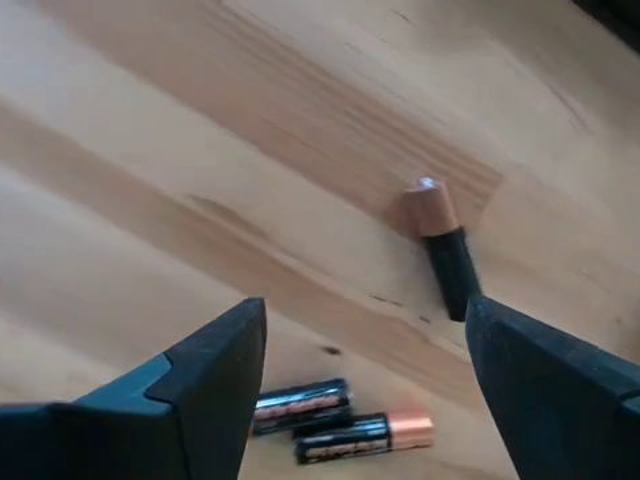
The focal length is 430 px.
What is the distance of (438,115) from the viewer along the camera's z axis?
0.149 m

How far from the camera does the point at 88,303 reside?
0.474 feet

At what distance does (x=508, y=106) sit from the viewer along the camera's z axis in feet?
0.497

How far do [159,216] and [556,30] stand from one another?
152 millimetres

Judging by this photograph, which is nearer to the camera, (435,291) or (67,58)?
(67,58)

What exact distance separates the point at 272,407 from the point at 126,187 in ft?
0.292

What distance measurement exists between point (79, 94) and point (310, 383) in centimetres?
12.3

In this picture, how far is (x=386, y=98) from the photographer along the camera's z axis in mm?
146

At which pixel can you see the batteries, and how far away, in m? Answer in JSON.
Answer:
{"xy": [440, 247], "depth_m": 0.148}

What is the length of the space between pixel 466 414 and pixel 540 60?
0.135 m

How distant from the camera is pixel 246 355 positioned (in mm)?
86

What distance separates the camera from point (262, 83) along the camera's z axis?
14.1 cm

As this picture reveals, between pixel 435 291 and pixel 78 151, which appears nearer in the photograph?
pixel 78 151

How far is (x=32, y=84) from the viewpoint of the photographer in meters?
0.133

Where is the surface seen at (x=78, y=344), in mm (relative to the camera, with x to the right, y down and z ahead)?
(-81, 35, 146)

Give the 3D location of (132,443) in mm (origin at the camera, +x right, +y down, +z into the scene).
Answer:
(-21, 22, 48)

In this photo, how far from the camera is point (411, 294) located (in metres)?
0.158

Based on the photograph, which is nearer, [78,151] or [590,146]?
[78,151]
